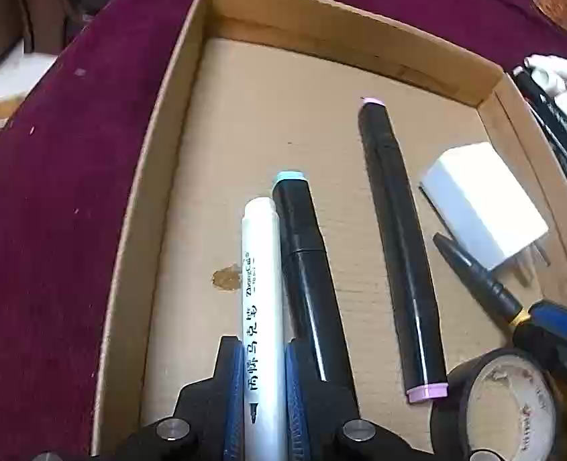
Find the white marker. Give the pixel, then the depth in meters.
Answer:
[265, 316], 0.126 meters

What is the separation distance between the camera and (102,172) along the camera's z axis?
155 millimetres

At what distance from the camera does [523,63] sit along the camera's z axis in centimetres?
34.7

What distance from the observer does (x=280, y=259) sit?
0.14 metres

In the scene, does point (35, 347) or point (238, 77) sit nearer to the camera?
point (35, 347)

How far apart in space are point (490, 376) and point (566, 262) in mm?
88

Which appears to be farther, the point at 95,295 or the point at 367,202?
the point at 367,202

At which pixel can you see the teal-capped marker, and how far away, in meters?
[307,276], 0.139 meters

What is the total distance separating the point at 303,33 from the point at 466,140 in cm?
12.0

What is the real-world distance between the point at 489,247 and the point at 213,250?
0.380 ft

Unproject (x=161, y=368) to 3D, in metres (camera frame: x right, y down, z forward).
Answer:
(-0.039, 0.044, 0.123)

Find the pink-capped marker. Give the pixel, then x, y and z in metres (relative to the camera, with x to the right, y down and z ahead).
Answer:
(401,249), at (0.047, 0.007, 0.158)

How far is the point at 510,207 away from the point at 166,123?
0.15 metres

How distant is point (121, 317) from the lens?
99mm

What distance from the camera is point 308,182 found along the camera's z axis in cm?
16.4

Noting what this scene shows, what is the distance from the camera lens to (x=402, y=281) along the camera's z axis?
153mm

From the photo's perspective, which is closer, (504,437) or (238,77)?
(504,437)

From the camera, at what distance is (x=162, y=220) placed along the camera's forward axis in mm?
147

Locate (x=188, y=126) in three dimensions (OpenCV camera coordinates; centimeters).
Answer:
(-4.3, -4.8, 18.0)

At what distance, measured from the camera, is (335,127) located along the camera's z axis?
0.21 meters
